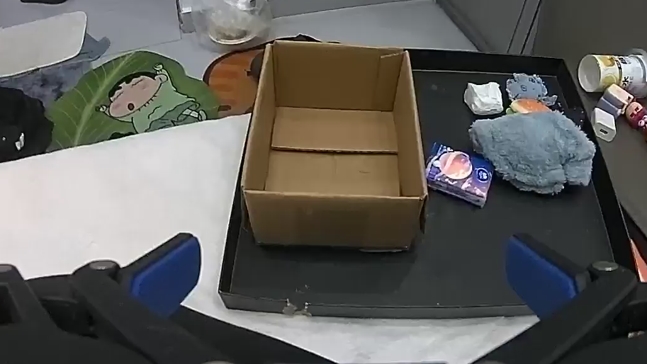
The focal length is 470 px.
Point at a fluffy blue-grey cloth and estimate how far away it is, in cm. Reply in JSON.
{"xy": [540, 152], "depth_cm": 46.3}
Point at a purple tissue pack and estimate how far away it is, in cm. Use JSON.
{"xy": [463, 176], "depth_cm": 47.7}
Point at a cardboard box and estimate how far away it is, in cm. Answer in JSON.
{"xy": [334, 150], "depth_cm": 50.6}
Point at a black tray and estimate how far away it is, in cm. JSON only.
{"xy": [449, 275], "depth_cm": 42.3}
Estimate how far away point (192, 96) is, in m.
1.193
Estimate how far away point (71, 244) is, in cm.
41.2
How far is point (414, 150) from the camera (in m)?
0.418
